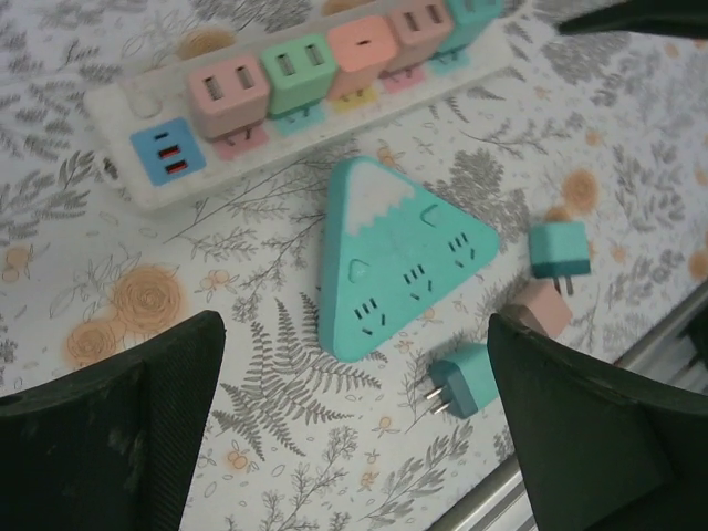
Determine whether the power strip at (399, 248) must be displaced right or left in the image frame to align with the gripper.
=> left
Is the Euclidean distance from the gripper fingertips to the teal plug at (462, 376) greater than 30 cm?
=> No.
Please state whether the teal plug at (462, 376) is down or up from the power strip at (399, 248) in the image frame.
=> down
